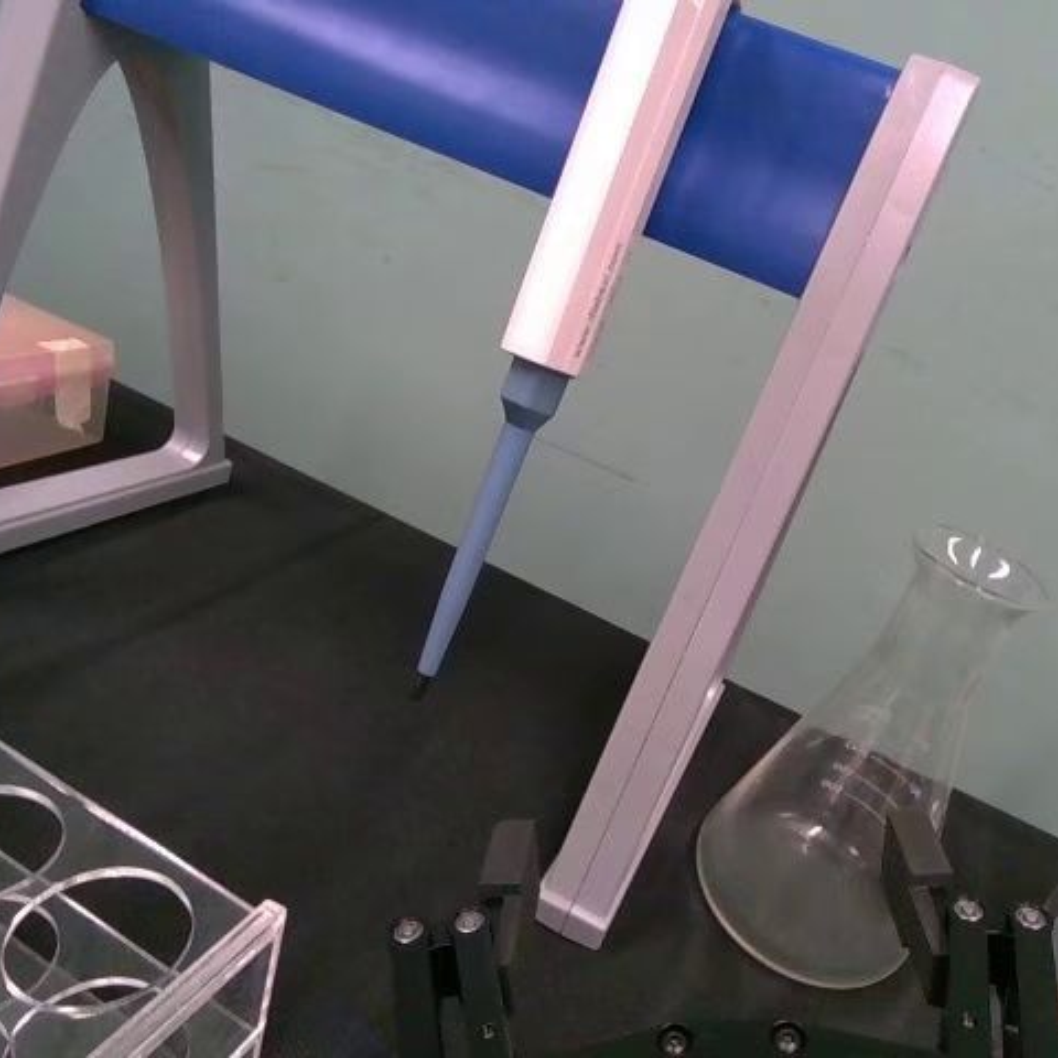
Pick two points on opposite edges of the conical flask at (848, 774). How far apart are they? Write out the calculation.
Physical span ≈ 15.5 cm
Edge pixels: (774, 966), (945, 527)
Span in the image = sqrt((945 - 774)^2 + (966 - 527)^2) = 471 px
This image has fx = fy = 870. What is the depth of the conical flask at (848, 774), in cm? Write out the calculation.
Distance = focal length * physical span / span in the image = 870 * 15.5 / 471 = 28.6 cm
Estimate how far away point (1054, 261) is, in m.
0.57
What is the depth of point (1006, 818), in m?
0.41
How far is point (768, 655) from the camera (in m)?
0.71
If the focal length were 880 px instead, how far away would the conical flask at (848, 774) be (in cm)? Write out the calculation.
Distance = focal length * physical span / span in the image = 880 * 15.5 / 471 = 29.0 cm
